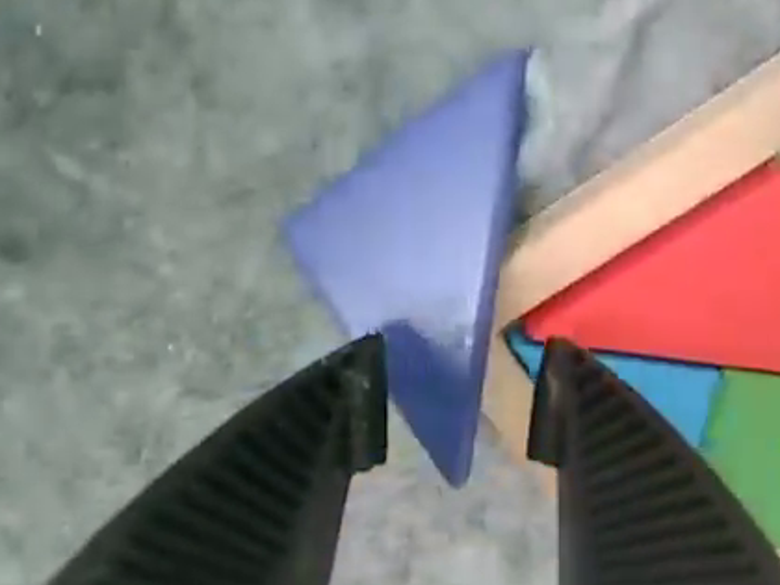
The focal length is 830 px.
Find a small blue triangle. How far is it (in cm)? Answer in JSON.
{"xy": [400, 244], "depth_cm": 13.1}
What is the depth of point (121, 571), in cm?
8.1
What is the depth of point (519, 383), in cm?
13.9
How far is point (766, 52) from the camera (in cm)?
12.9
